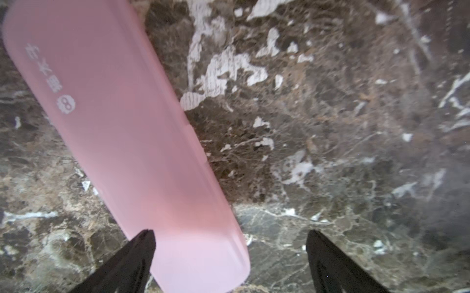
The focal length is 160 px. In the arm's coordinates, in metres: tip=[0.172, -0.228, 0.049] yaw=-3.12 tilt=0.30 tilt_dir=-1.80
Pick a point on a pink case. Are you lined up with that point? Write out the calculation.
Pink case: pixel (80, 50)
Where the gripper would land: (226, 203)
Error right in the picture ≈ -0.095 m
Error up in the picture ≈ 0.106 m
Picture right, in the arm's axes = (cos(yaw), sin(yaw)) = (cos(-3.12), sin(-3.12)) = (-1.000, -0.022)
Picture up, in the arm's axes = (-sin(yaw), cos(yaw)) = (0.022, -1.000)
Move = error right × picture right + error up × picture up = -0.095 × (-1.000, -0.022) + 0.106 × (0.022, -1.000) = (0.097, -0.104) m
Goal = tip + move = (0.172, -0.228) + (0.097, -0.104) = (0.269, -0.332) m
Distance to move = √(0.097² + (-0.104)²) = 0.142 m
Lined up (within 0.02 m)? 0.142 ≥ 0.02, so no
